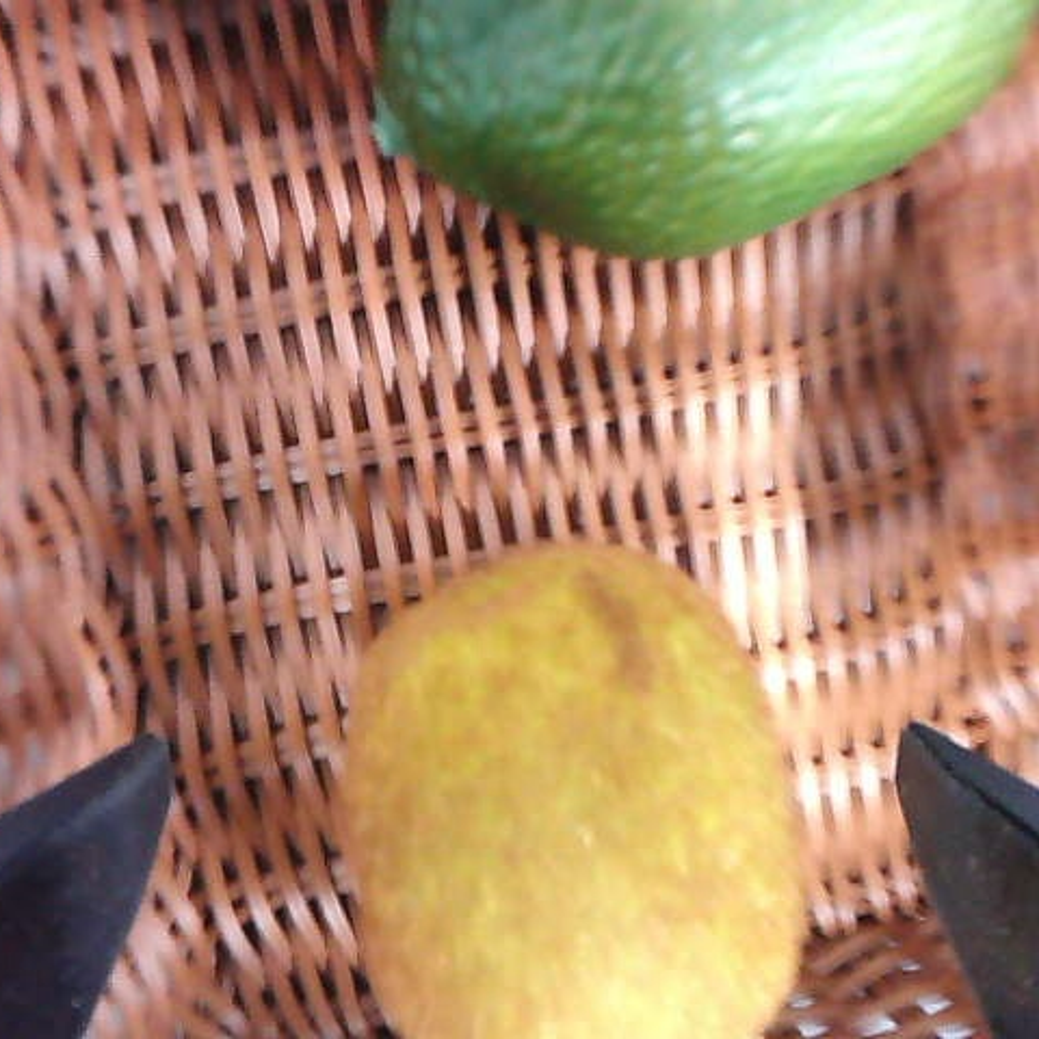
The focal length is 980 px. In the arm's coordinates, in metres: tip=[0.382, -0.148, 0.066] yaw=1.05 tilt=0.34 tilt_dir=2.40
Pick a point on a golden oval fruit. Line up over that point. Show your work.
Golden oval fruit: at (576, 804)
Going straight down, the gripper lands at: (546, 757)
Offset right in the picture ≈ 0.002 m
Offset up in the picture ≈ -0.001 m
Picture right, in the arm's axes = (cos(yaw), sin(yaw)) = (cos(1.05), sin(1.05)) = (0.498, 0.867)
Picture up, in the arm's axes = (-sin(yaw), cos(yaw)) = (-0.867, 0.498)
Move = offset right * picture right + offset up * picture up = 0.002 * (0.498, 0.867) + (-0.001) * (-0.867, 0.498) = (0.002, 0.001) m
Target = tip + move = (0.382, -0.148) + (0.002, 0.001) = (0.384, -0.147) m
Length of the move = sqrt(0.002^2 + 0.001^2) = 0.002 m
Lined up before the move (within 0.02 m)? 0.002 < 0.02, so yes
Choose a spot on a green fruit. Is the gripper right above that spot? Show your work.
Green fruit: at (695, 111)
Going straight down, the gripper lands at: (546, 757)
Offset right in the picture ≈ 0.015 m
Offset up in the picture ≈ 0.073 m
Picture right, in the arm's axes = (cos(yaw), sin(yaw)) = (cos(1.05), sin(1.05)) = (0.498, 0.867)
Picture up, in the arm's axes = (-sin(yaw), cos(yaw)) = (-0.867, 0.498)
Move = offset right * picture right + offset up * picture up = 0.015 * (0.498, 0.867) + 0.073 * (-0.867, 0.498) = (-0.056, 0.049) m
Target = tip + move = (0.382, -0.148) + (-0.056, 0.049) = (0.326, -0.099) m
Length of the move = sqrt((-0.056)^2 + 0.049^2) = 0.074 m
Lined up (within 0.02 m)? 0.074 >= 0.02, so no
